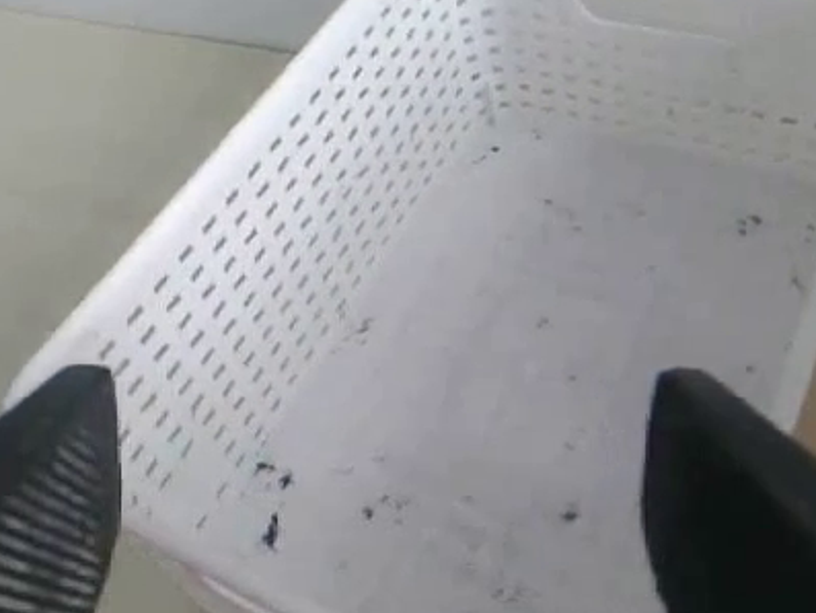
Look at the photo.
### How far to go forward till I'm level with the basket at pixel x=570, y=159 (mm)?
Approximately 228 mm.

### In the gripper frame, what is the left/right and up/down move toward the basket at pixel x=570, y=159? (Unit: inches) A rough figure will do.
Shift 3 in right and 2 in down.

